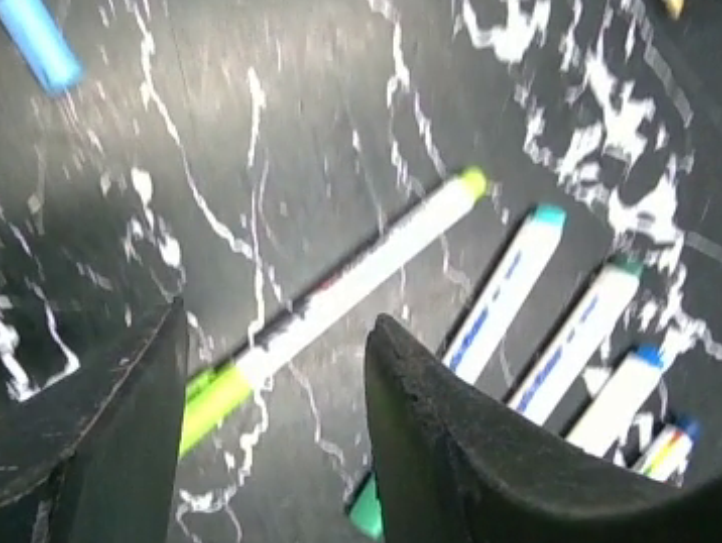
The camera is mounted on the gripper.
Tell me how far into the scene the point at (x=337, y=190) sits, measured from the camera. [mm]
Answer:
Around 254mm.
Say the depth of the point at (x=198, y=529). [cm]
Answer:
Around 25.2cm.
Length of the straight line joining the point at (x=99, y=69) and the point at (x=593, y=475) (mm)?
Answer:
Around 196mm.
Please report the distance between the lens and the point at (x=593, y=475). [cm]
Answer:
Around 7.6cm.
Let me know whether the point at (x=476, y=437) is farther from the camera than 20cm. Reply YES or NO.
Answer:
NO.
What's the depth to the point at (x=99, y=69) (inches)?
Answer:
Around 8.9in.
